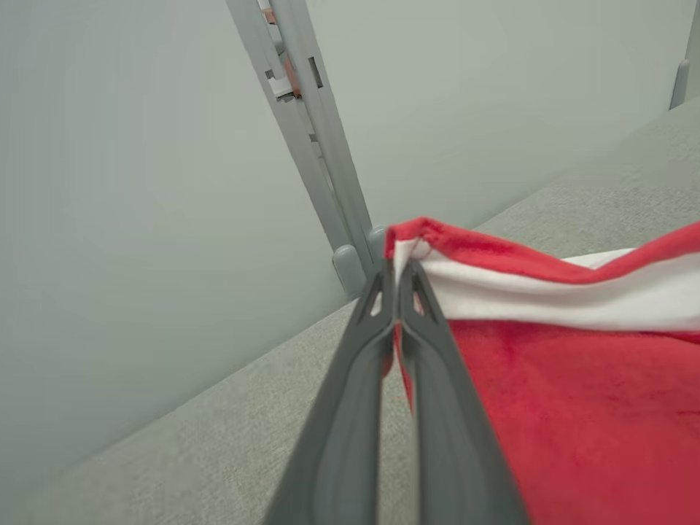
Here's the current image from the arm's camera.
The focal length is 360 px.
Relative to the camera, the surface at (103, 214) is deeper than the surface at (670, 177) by 4.3 inches.
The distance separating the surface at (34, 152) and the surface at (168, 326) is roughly 9.4 inches.
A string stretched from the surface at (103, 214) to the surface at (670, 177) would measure 22.1 inches.
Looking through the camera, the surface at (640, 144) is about 13.8 inches away.
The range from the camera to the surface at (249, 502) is 7.2 inches.
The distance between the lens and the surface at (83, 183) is 14.7 inches.
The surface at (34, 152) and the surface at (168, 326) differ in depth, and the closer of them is the surface at (34, 152).
